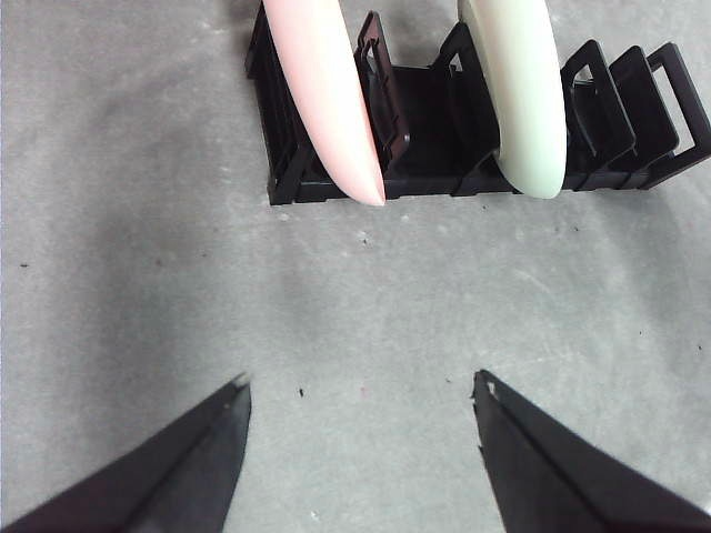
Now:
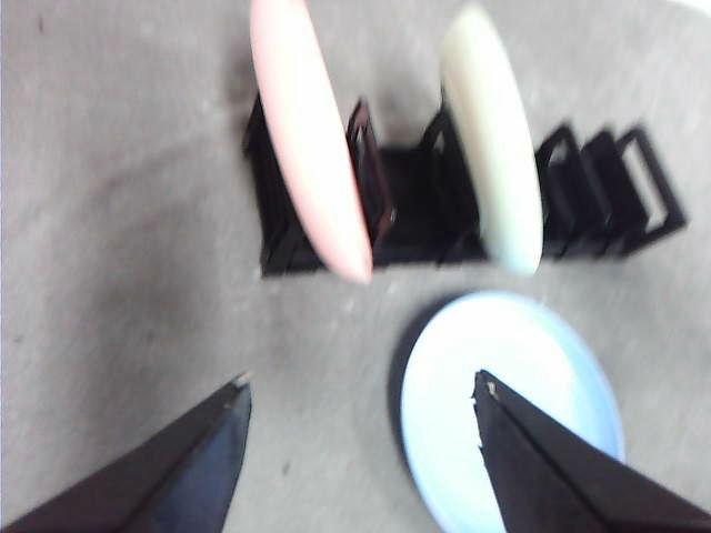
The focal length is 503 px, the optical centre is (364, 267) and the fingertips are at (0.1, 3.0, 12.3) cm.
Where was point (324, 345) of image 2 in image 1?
[337, 273]
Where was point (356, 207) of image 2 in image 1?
[366, 130]
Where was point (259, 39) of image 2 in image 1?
out of view
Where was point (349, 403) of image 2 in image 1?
[364, 331]
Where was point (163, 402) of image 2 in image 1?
[175, 328]
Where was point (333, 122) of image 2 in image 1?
[341, 40]
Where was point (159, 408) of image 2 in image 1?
[171, 333]
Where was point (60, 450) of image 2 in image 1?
[75, 373]
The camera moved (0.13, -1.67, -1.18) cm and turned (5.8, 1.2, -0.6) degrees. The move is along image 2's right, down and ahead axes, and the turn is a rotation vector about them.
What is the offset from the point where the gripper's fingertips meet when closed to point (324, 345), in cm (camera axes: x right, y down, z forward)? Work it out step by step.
Same point in image 1: (337, 273)
Lens distortion: small
With the camera's turn undone = (337, 273) rotated by (-5.8, -1.2, 0.6) degrees = (326, 324)
Disparity in y = 324 - 345 = -21 px
Pixels from centre = 324 - 267 = 57 px
Depth = (focal length × move down - pixels from centre × move ahead) / disparity = (503 × (-1.67) - 57 × (-1.18)) / (-21) = (-840.01 - (-67.26)) / (-21) = -772.75 / (-21) = 36.8 cm
Right of the camera = (x - centre x) × depth / focal length = (324 - 364) × 36.8 / 503 = -2.9 cm
Down from the camera = (y - centre y) × depth / focal length = (345 - 267) × 36.8 / 503 = 5.7 cm
From the fingertips = (right, down, depth) - fingertips = (-2.9, 5.7, 36.8) - (0.1, 3.0, 12.3) = (-3.0, 2.7, 24.5) cm
If I closed now, would that point be between the fingertips? no
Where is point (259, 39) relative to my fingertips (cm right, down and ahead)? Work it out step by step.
Same point in image 1: out of view, so can't triangulate
Depth by eye ≈ 27.2 cm
Right of the camera = (x - centre x) × depth / focal length = (259 - 364) × 27.2 / 503 = -5.7 cm
Down from the camera = (y - centre y) × depth / focal length = (39 - 267) × 27.2 / 503 = -12.3 cm
From the fingertips = (right, down, depth) - fingertips = (-5.7, -12.3, 27.2) - (0.1, 3.0, 12.3) = (-5.8, -15.3, 14.9) cm
If I closed now, would that point be between the fingertips? no
